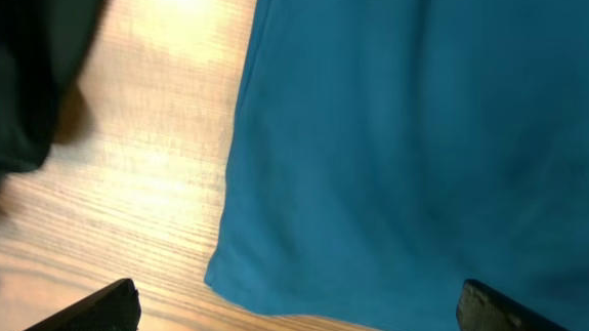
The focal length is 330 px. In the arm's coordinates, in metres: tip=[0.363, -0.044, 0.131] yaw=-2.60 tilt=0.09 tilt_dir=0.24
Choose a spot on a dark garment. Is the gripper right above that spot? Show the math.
Dark garment: at (428, 163)
Where the gripper would land: (318, 143)
Offset right in the image ≈ 0.074 m
Offset up in the image ≈ -0.012 m
Image right, in the arm's axes = (cos(yaw), sin(yaw)) = (cos(-2.60), sin(-2.60)) = (-0.857, -0.516)
Image up, in the arm's axes = (-sin(yaw), cos(yaw)) = (0.516, -0.857)
Move = offset right × image right + offset up × image up = 0.074 × (-0.857, -0.516) + (-0.012) × (0.516, -0.857) = (-0.070, -0.028) m
New position = tip + move = (0.363, -0.044) + (-0.070, -0.028) = (0.293, -0.072) m
Length of the move = √((-0.070)² + (-0.028)²) = 0.075 m
Lined up (within 0.02 m)? 0.075 ≥ 0.02, so no
